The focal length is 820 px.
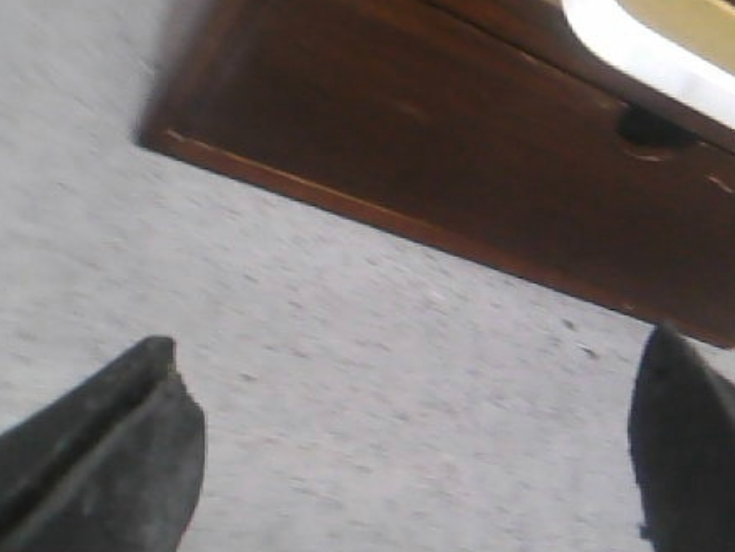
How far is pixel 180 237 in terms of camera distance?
1.021 ft

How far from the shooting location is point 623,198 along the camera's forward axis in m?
0.34

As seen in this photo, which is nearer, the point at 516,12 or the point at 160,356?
the point at 160,356

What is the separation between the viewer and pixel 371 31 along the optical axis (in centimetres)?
27.2

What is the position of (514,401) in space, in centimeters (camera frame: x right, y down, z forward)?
(6.3, 5.4, 35.7)

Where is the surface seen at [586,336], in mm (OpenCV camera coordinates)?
(108, 30, 403)

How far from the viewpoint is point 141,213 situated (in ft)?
1.01

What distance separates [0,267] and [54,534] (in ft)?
0.70

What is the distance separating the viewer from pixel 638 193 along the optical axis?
0.34 metres

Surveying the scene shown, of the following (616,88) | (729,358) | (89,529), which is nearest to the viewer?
(89,529)

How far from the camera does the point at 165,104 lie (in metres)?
0.30

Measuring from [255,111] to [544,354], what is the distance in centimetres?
17.5

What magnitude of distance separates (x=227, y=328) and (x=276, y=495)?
0.200ft

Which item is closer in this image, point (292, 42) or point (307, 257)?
point (292, 42)

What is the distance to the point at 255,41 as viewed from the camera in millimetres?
279

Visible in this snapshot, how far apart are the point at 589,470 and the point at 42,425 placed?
1.016 feet

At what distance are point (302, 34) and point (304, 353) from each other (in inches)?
4.61

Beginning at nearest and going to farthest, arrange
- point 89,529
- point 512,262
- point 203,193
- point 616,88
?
point 89,529 < point 616,88 < point 203,193 < point 512,262

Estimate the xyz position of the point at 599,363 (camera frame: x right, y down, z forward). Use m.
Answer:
(0.113, 0.042, 0.399)

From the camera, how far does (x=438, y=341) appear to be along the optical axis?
1.152 feet

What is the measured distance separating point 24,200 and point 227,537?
130 mm

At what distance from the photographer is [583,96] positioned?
0.29m

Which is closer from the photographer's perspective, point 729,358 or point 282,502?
point 282,502
